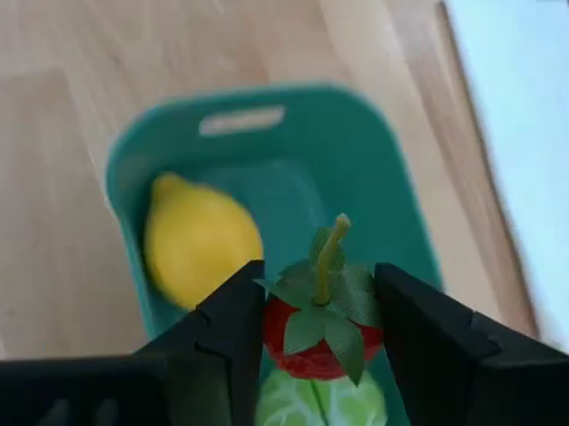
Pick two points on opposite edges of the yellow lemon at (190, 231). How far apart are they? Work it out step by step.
Physical span: about 3.8 cm
Edge pixels: (147, 264), (233, 200)
Span in pixels = sqrt((233 - 147)^2 + (264 - 200)^2) = 107 px
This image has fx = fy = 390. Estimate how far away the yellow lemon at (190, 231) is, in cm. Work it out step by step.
Distance from the camera = focal length * physical span / span in pixels = 390 * 3.8 / 107 = 13.9 cm
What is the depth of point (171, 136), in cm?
13.0
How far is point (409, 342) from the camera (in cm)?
8.3
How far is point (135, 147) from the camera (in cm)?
11.8
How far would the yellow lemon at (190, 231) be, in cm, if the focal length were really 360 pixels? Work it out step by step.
Distance from the camera = focal length * physical span / span in pixels = 360 * 3.8 / 107 = 12.8 cm
